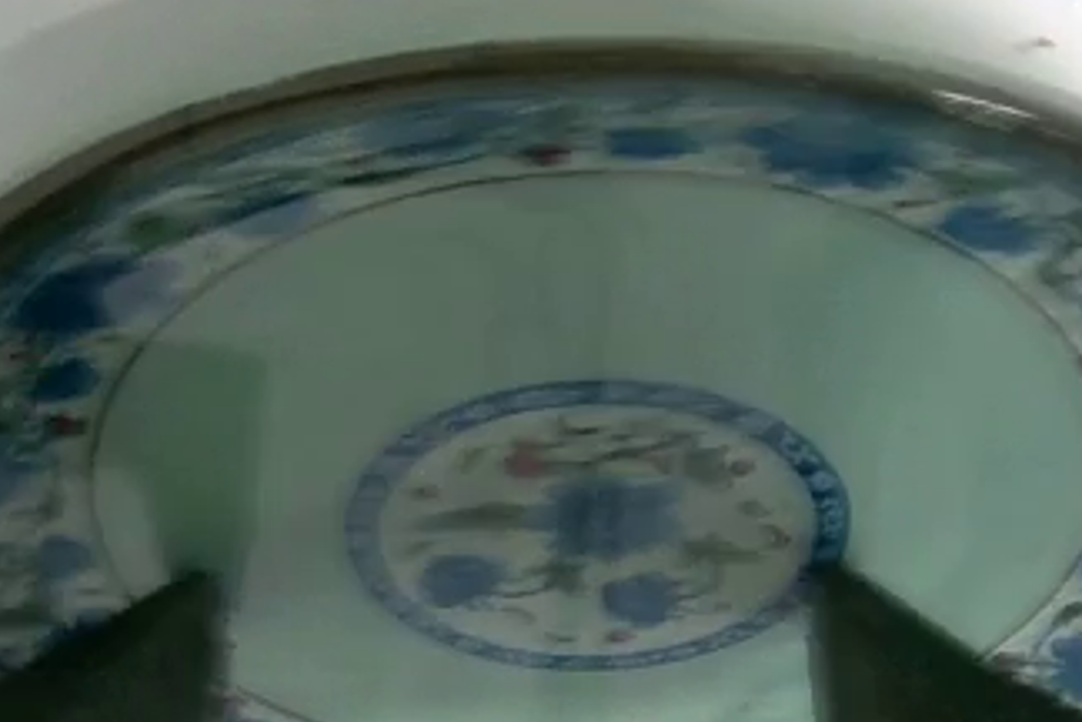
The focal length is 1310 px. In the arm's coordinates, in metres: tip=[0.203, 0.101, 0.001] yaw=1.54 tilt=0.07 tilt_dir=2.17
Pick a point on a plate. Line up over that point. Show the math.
Plate: pixel (509, 359)
Going straight down, the gripper lands at: (511, 598)
Error right in the picture ≈ 0.001 m
Error up in the picture ≈ 0.043 m
Picture right, in the arm's axes = (cos(yaw), sin(yaw)) = (cos(1.54), sin(1.54)) = (0.031, 1.000)
Picture up, in the arm's axes = (-sin(yaw), cos(yaw)) = (-1.000, 0.031)
Move = error right × picture right + error up × picture up = 0.001 × (0.031, 1.000) + 0.043 × (-1.000, 0.031) = (-0.043, 0.002) m
Target = tip + move = (0.203, 0.101) + (-0.043, 0.002) = (0.160, 0.103) m
Distance to move = √((-0.043)² + 0.002²) = 0.043 m
Lined up to begin with (within 0.02 m)? 0.043 ≥ 0.02, so no
